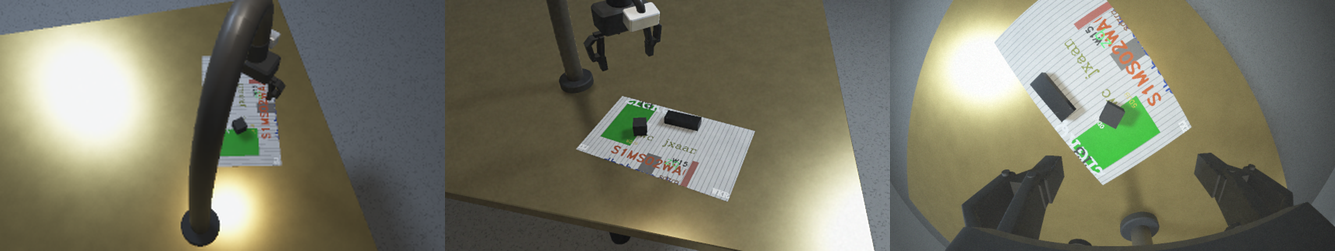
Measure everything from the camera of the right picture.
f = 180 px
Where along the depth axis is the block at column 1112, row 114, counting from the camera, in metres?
0.262

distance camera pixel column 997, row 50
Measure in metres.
0.255

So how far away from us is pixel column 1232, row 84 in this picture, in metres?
0.279

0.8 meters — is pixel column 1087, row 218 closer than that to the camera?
yes

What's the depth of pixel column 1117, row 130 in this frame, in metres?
0.300

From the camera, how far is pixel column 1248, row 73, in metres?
1.065

